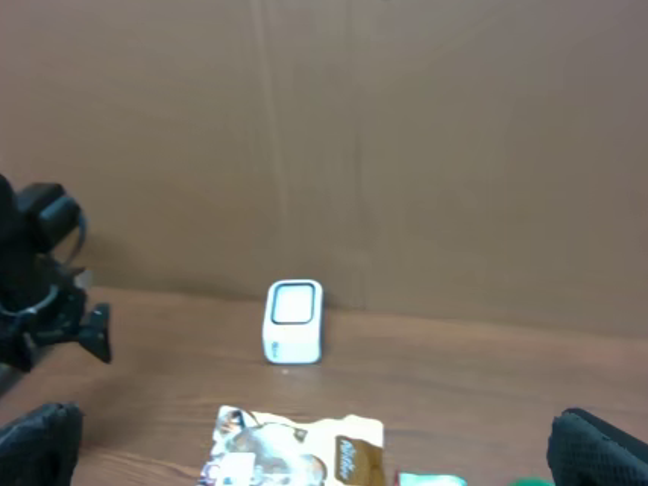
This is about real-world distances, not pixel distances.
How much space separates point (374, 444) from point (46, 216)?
48.9 centimetres

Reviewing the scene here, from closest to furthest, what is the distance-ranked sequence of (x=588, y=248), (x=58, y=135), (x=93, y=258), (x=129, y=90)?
(x=588, y=248) < (x=129, y=90) < (x=58, y=135) < (x=93, y=258)

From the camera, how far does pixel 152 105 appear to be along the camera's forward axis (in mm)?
843

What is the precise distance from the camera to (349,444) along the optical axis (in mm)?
620

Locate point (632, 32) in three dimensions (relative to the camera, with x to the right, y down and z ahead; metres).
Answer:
(0.371, -0.253, 0.595)

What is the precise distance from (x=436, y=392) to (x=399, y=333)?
0.480ft

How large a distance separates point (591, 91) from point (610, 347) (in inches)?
15.40

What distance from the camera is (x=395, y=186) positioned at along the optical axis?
78.0 cm

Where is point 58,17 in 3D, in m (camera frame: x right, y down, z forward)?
(-0.445, -0.378, 0.817)

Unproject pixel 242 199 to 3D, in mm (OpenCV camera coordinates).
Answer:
(-147, -77, 880)

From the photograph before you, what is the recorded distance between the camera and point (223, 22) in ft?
2.422

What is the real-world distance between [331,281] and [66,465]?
820 millimetres

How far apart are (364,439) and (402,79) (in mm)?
495

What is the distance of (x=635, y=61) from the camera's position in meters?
0.608

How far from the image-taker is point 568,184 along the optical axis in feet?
2.299

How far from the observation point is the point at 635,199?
2.246ft

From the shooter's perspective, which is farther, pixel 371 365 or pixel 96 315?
pixel 371 365

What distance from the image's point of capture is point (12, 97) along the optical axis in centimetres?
93.0

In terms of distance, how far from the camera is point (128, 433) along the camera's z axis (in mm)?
699

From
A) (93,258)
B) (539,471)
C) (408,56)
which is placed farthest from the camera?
(93,258)

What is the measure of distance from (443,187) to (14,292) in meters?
0.588

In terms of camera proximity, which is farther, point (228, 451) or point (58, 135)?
point (58, 135)

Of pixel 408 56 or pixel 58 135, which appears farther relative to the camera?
pixel 58 135
